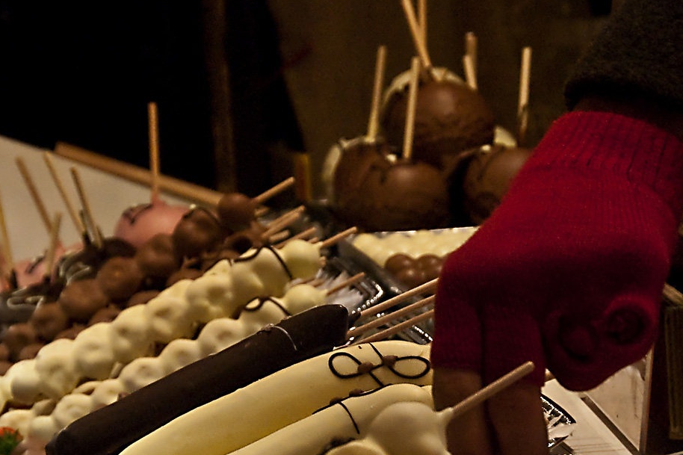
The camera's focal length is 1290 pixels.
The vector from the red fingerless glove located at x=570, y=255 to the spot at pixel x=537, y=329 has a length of 3.4 centimetres.
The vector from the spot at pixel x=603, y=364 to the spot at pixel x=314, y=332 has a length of 19.1 centimetres.
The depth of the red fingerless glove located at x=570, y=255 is 51.7 centimetres.
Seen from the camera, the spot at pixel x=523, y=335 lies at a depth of 52.4 centimetres.
